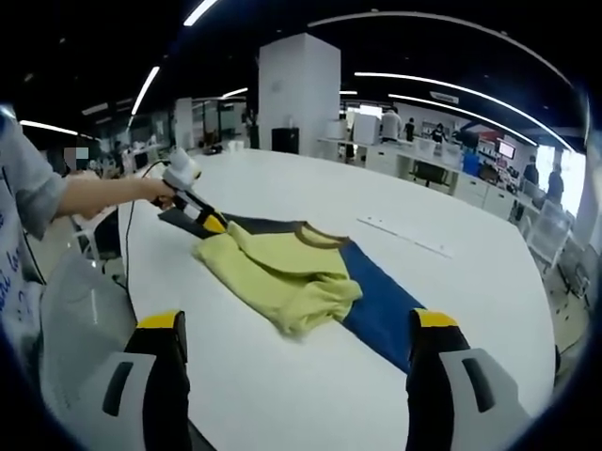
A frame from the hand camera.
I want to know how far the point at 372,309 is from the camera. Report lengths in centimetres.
The point at 372,309 sits 28.3 cm from the camera.
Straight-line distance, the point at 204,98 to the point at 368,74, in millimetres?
The point at 204,98 and the point at 368,74 sit about 4657 mm from each other.
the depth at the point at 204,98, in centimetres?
Measured from the camera, the point at 204,98 is 455.6 cm away.
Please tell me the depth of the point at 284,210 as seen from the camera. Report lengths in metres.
Along the camera's viewing axis, the point at 284,210 is 0.585 m out.
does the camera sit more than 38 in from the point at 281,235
Nope
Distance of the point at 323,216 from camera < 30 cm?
Nope
